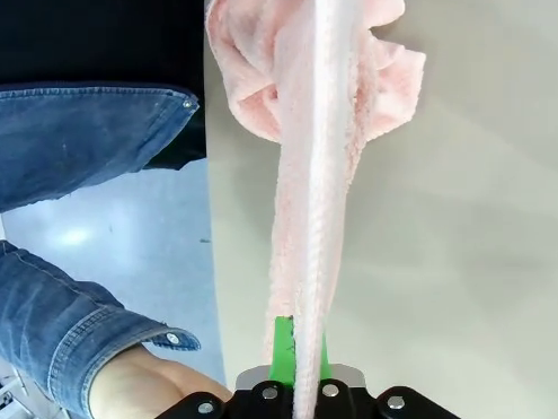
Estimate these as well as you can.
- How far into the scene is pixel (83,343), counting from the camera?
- 0.25 metres.
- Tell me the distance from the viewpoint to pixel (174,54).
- 0.48 metres.
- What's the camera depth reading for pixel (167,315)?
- 2.08 metres.
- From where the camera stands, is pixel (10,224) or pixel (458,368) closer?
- Pixel (458,368).
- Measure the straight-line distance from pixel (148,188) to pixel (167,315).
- 0.70 metres.
